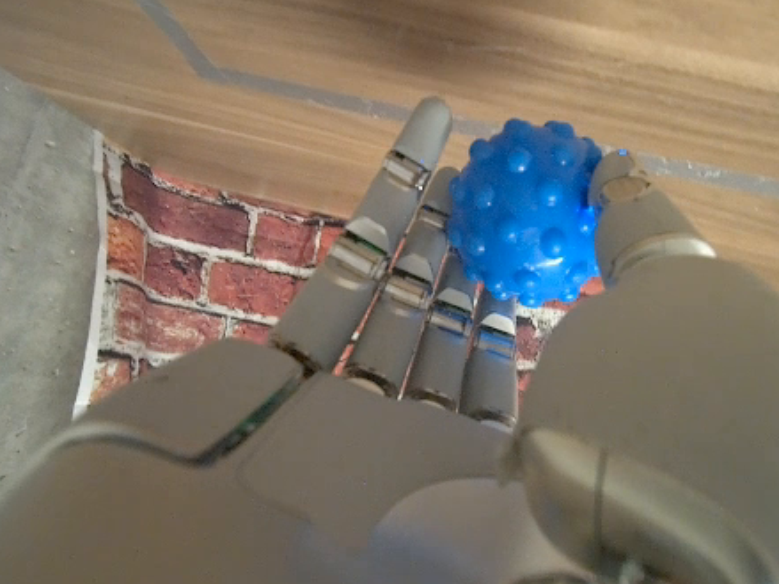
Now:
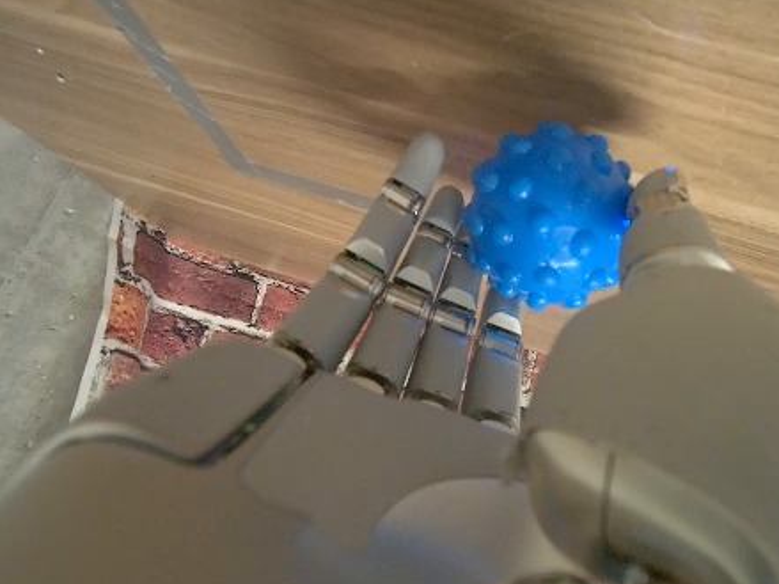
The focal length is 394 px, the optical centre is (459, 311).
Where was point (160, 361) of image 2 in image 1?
[165, 294]
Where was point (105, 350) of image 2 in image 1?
[109, 280]
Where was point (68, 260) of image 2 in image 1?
[58, 194]
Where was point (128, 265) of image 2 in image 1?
[118, 198]
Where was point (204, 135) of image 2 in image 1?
[165, 38]
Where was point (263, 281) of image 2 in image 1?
[253, 210]
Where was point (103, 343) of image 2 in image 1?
[107, 273]
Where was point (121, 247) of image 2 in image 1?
[108, 180]
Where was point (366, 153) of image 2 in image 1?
[324, 37]
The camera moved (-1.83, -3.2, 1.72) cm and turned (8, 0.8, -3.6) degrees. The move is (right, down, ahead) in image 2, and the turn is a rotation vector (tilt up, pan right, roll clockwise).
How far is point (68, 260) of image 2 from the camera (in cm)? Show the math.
Match in image 1: (58, 194)
Lens distortion: small, but non-square pixels can throw off triangulation
Depth ~ 39.3 cm
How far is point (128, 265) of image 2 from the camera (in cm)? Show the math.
Match in image 1: (118, 198)
Lens distortion: small, but non-square pixels can throw off triangulation
Depth ~ 43.3 cm
